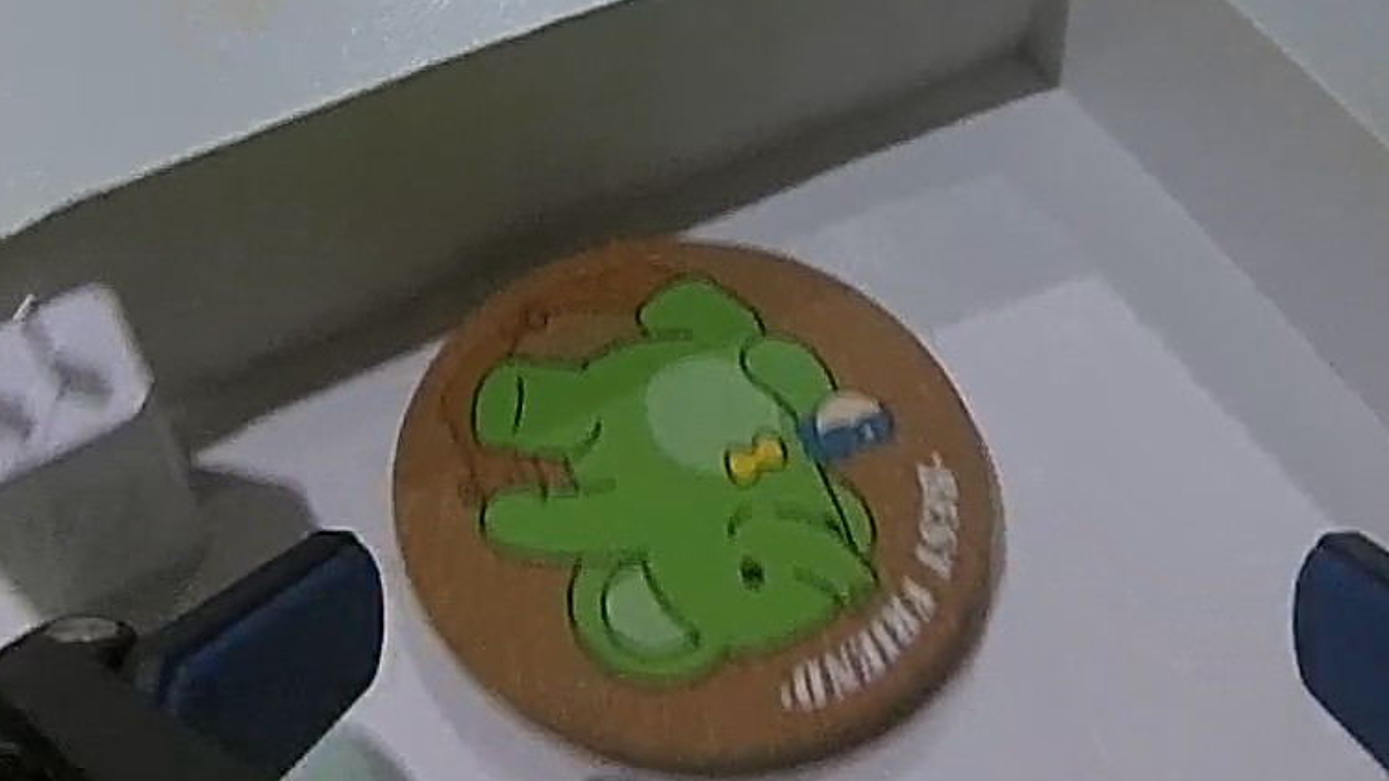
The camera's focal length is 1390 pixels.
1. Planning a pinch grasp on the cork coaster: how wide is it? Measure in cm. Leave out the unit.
9.7
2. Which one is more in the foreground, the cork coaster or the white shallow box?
cork coaster
